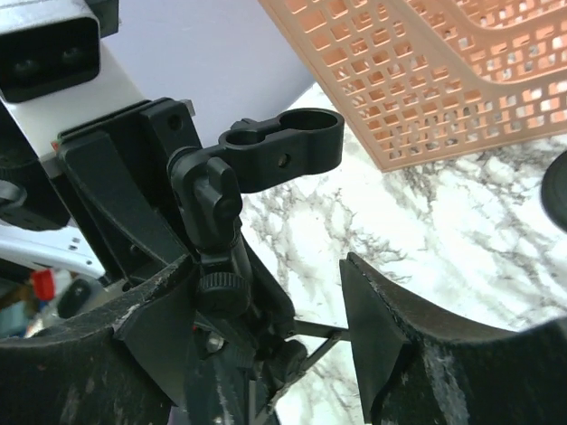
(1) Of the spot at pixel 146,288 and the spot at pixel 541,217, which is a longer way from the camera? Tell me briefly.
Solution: My answer is the spot at pixel 541,217.
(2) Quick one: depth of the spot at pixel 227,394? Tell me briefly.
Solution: Looks like 454 mm.
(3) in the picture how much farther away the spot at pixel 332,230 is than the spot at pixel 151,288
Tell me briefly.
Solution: 381 mm more distance.
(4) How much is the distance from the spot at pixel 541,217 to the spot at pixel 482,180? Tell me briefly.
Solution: It comes to 72 mm.
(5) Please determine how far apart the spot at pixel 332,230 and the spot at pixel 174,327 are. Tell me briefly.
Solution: Close to 390 mm.
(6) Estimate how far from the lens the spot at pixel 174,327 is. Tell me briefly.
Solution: Close to 105 mm.
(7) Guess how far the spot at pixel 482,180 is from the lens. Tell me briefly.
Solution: 392 mm from the camera.
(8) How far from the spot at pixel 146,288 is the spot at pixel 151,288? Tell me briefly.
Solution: Roughly 2 mm in a straight line.
